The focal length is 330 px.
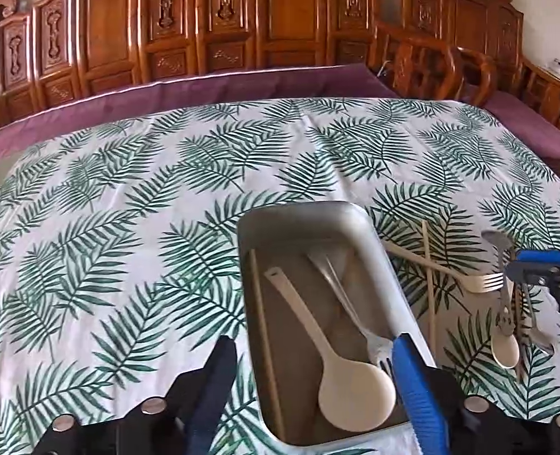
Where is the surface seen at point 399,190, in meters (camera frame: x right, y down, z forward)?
(0.158, -0.051, 0.415)

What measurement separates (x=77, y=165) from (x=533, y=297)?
0.688 meters

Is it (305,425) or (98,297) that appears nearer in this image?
(305,425)

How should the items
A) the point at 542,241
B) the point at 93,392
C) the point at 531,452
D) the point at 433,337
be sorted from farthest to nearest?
the point at 542,241
the point at 433,337
the point at 93,392
the point at 531,452

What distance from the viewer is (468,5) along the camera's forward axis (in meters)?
1.037

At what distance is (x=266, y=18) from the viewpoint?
104.9 centimetres

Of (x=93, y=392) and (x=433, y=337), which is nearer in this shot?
(x=93, y=392)

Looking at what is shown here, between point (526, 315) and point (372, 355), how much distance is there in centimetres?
19.6

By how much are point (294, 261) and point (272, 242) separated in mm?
29

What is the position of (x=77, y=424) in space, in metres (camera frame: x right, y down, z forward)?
(-0.058, 0.052, 0.065)

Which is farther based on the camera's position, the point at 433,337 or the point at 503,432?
the point at 433,337

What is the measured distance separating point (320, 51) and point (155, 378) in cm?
123.6

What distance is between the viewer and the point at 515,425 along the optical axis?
59 mm

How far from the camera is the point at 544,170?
501 mm

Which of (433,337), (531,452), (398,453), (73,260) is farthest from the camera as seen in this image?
(73,260)

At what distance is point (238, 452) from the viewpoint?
0.644ft

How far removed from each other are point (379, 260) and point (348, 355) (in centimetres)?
8.6

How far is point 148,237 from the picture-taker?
0.351 meters

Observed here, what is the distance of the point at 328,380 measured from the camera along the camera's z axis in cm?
22.1

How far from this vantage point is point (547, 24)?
108.6cm

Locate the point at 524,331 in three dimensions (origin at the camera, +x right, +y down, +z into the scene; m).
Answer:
(0.252, 0.103, 0.258)

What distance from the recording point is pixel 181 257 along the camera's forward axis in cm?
33.0

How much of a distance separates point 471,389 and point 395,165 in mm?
333
